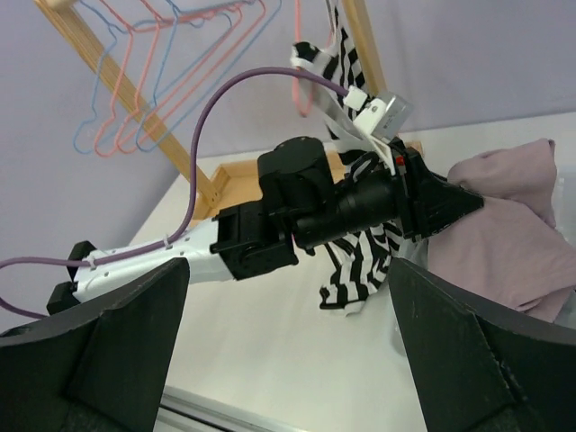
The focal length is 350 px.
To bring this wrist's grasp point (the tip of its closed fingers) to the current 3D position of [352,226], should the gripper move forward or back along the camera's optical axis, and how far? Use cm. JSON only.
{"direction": "forward", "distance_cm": 22.4}

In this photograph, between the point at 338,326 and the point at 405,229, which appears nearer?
the point at 405,229

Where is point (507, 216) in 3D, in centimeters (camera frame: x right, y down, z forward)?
(24.1, -0.4, 39.1)

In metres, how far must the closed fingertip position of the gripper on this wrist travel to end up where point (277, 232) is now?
0.23

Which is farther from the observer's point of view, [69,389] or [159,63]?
[159,63]

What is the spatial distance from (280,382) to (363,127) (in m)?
0.45

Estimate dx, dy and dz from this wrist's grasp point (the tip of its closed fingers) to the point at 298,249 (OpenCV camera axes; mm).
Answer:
(16, 45, 614)

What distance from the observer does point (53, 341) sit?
0.07m

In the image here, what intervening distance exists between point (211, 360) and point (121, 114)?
805 millimetres

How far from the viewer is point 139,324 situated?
0.10 m

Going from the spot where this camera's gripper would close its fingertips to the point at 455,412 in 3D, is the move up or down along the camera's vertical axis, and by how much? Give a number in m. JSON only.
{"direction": "down", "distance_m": 0.031}

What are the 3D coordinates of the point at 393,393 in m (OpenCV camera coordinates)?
(0.148, 0.251, 0.506)

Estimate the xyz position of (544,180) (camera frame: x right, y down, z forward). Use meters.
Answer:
(0.260, -0.041, 0.358)

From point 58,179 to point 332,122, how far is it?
82.6cm

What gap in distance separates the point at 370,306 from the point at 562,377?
57.8 centimetres

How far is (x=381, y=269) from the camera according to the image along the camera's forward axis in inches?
23.04

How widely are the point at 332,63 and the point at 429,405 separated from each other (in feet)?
1.14

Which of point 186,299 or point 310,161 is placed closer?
point 310,161

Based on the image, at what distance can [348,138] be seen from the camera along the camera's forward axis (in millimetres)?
423

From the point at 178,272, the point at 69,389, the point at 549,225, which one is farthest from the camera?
the point at 549,225

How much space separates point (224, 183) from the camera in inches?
40.80

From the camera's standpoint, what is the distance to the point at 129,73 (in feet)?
3.41

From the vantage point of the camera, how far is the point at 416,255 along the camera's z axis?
510 mm

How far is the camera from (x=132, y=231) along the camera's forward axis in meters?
1.11

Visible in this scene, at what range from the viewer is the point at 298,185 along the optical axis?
0.33 m

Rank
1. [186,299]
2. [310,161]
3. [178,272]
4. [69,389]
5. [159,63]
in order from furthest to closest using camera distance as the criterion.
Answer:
[159,63] → [186,299] → [310,161] → [178,272] → [69,389]

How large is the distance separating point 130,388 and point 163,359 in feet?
0.08
